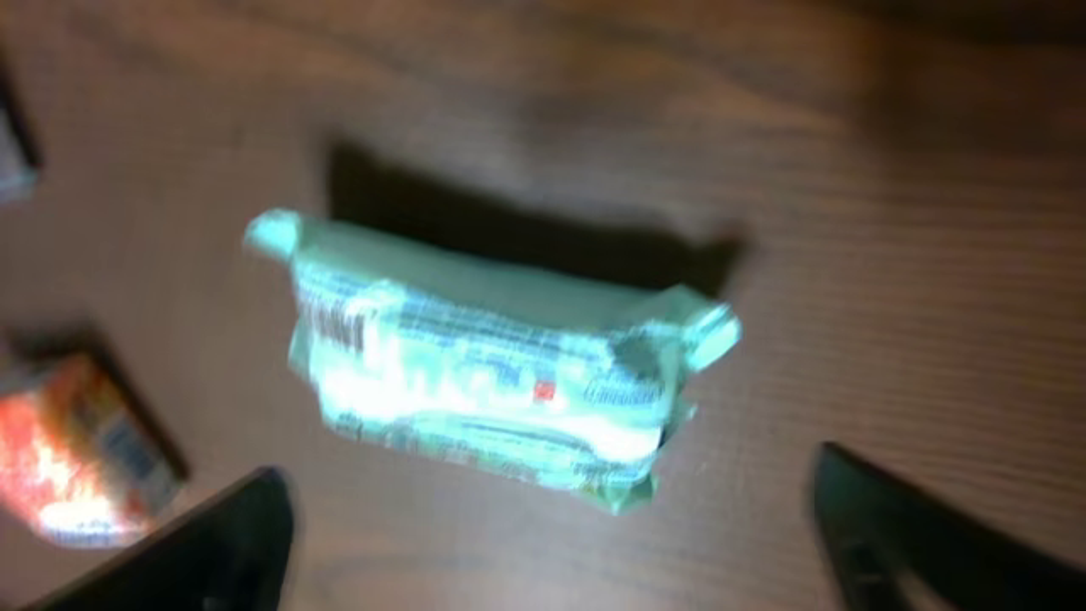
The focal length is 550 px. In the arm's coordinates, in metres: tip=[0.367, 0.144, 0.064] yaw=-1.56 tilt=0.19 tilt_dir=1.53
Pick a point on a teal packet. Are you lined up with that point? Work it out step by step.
Teal packet: at (503, 367)
Where the gripper would land: (573, 372)
Offset right in the image ≈ -0.017 m
Offset up in the image ≈ -0.001 m
Image right, in the arm's axes = (cos(yaw), sin(yaw)) = (cos(-1.56), sin(-1.56)) = (0.011, -1.000)
Image up, in the arm's axes = (-sin(yaw), cos(yaw)) = (1.000, 0.011)
Move = offset right × image right + offset up × image up = -0.017 × (0.011, -1.000) + (-0.001) × (1.000, 0.011) = (-0.001, 0.017) m
Target = tip + move = (0.367, 0.144) + (-0.001, 0.017) = (0.366, 0.161) m
Distance to move = √((-0.001)² + 0.017²) = 0.017 m
Lined up (within 0.02 m)? 0.017 < 0.02, so yes
